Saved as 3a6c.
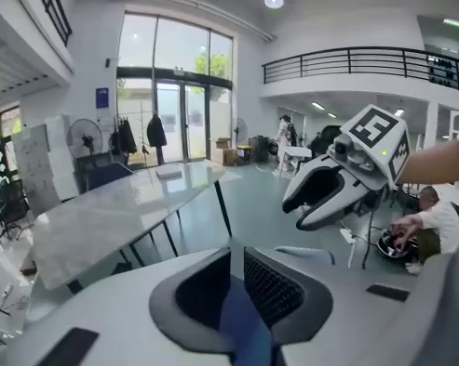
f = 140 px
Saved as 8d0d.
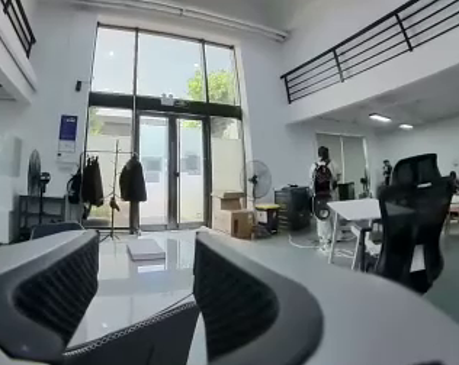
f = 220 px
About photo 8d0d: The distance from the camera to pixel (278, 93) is 5.7 m.
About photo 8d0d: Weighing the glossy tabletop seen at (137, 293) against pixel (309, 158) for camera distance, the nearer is the glossy tabletop seen at (137, 293).
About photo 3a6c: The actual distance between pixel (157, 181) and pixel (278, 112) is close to 6.6 m.
